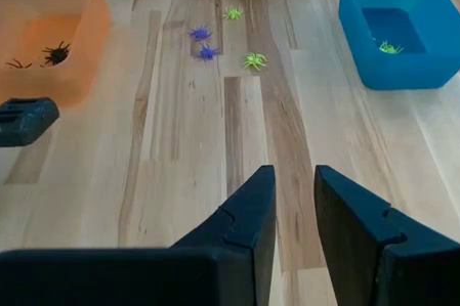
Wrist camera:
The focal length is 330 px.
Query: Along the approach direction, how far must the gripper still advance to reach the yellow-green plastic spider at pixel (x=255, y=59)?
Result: Approximately 339 millimetres.
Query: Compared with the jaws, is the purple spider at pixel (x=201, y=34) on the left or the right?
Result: Left.
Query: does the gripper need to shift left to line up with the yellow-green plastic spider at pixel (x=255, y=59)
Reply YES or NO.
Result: YES.
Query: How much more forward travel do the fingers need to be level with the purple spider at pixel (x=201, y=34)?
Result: About 375 millimetres.
